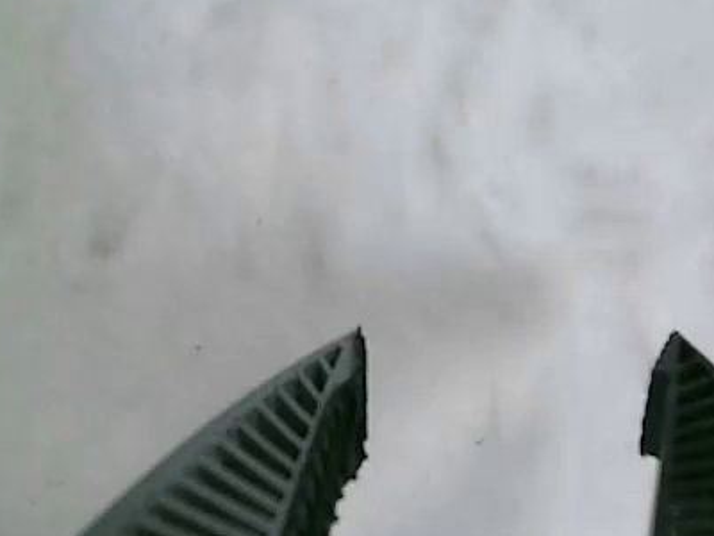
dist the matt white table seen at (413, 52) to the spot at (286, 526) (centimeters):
7.8
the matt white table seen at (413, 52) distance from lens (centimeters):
13.3
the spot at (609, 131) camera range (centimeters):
12.8
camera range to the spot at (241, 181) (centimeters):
14.0
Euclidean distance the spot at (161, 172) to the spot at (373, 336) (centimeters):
4.7
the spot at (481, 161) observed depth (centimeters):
13.2
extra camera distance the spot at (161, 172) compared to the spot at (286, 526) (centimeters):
5.2
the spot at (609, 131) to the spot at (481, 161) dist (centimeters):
2.1
